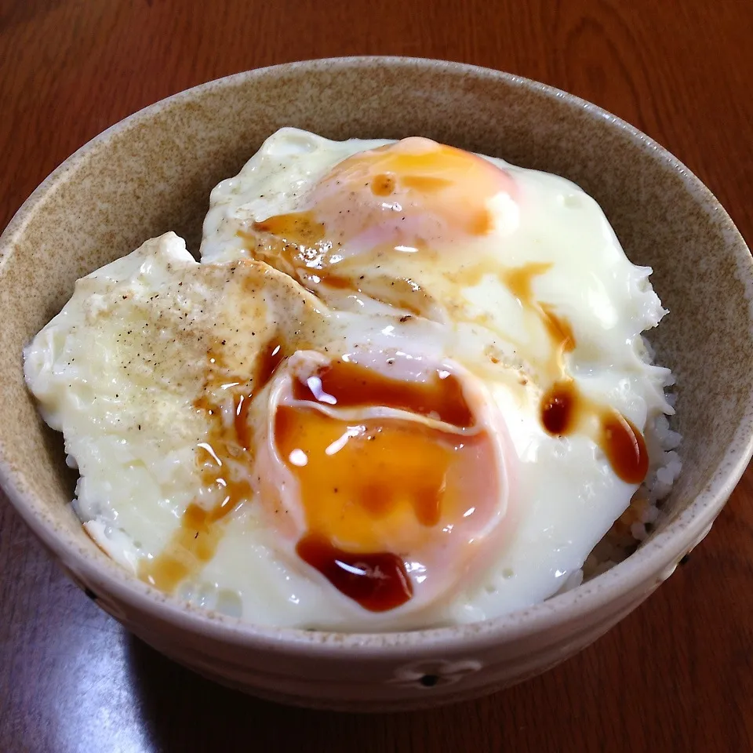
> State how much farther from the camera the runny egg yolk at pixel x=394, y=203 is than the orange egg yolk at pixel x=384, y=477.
Close to 3.1 cm.
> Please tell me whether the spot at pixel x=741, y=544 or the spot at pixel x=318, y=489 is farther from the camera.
Farther: the spot at pixel x=741, y=544
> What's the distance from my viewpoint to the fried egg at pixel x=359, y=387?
It's 20.6 cm away.
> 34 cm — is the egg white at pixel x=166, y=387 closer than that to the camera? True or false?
True
